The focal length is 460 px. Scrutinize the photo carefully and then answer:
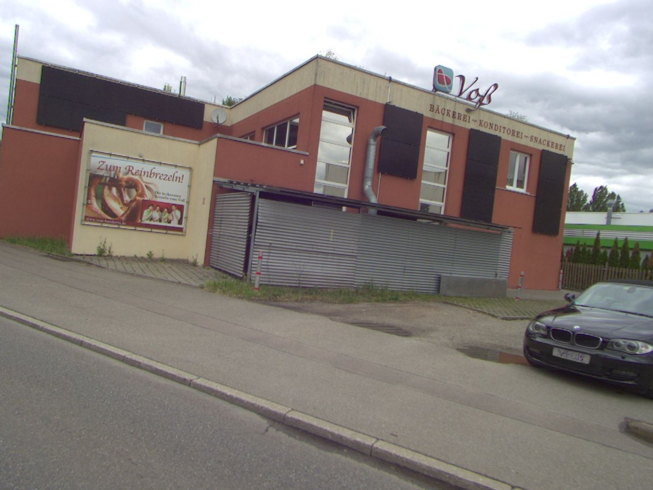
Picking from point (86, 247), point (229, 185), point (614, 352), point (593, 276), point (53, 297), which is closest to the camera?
point (614, 352)

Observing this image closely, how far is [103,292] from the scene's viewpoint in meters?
8.62

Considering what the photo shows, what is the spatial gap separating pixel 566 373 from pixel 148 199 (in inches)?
482

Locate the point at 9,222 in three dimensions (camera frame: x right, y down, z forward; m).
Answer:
(-11.51, -0.78, 16.04)

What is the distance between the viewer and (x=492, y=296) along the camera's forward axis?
15540mm

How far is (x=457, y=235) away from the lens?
47.5 feet

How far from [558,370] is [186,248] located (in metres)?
11.6

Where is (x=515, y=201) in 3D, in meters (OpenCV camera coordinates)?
(7.89, -1.78, 20.14)

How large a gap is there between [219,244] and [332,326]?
5.96 metres

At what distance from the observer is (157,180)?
14551 mm

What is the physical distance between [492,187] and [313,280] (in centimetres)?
1049

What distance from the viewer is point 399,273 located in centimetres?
1350

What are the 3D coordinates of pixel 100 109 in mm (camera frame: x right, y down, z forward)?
(-9788, -5650, 19410)

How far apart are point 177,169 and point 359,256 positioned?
672cm

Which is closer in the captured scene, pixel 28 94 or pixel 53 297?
pixel 53 297

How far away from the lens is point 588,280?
2417cm

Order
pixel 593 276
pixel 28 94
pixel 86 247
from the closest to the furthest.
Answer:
pixel 86 247, pixel 28 94, pixel 593 276

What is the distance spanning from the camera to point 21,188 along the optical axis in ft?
53.1

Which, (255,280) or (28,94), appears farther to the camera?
(28,94)

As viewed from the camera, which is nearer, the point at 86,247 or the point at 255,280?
the point at 255,280

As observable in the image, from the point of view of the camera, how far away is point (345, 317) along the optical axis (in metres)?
9.39

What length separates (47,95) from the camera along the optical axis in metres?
18.4

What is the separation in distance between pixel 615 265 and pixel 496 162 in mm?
8977
